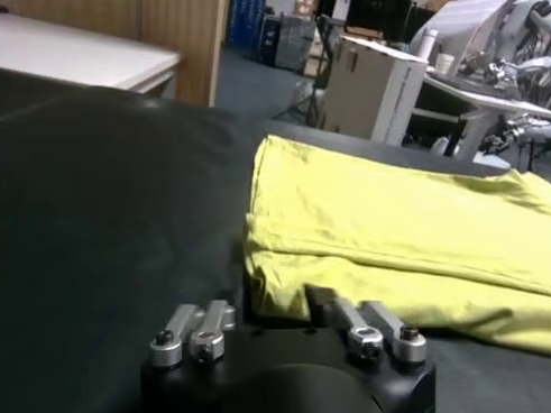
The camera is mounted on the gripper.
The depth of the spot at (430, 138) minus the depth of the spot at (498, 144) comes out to 6.3 ft.
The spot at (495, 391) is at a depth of 0.7 ft.
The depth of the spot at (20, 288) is 0.7 ft.
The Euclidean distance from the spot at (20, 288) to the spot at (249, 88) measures 15.1 ft.
